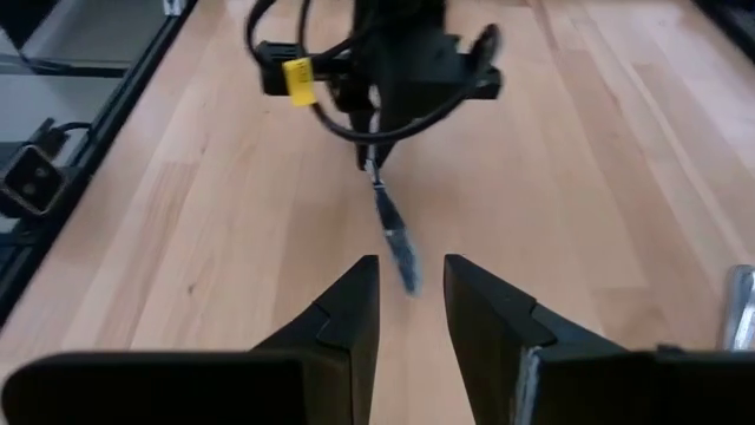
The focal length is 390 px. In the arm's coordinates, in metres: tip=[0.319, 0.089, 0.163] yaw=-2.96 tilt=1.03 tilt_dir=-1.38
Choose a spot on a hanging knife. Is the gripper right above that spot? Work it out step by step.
Hanging knife: pixel (395, 241)
Going straight down, the gripper lands at: (397, 406)
Gap right in the picture ≈ 0.002 m
Gap up in the picture ≈ 0.119 m
Picture right, in the arm's axes = (cos(yaw), sin(yaw)) = (cos(-2.96), sin(-2.96)) = (-0.984, -0.181)
Picture up, in the arm's axes = (-sin(yaw), cos(yaw)) = (0.181, -0.984)
Move = gap right × picture right + gap up × picture up = 0.002 × (-0.984, -0.181) + 0.119 × (0.181, -0.984) = (0.020, -0.117) m
Target = tip + move = (0.319, 0.089) + (0.020, -0.117) = (0.339, -0.028) m
Length of the move = √(0.020² + (-0.117)²) = 0.119 m
Lined up (within 0.02 m)? 0.119 ≥ 0.02, so no
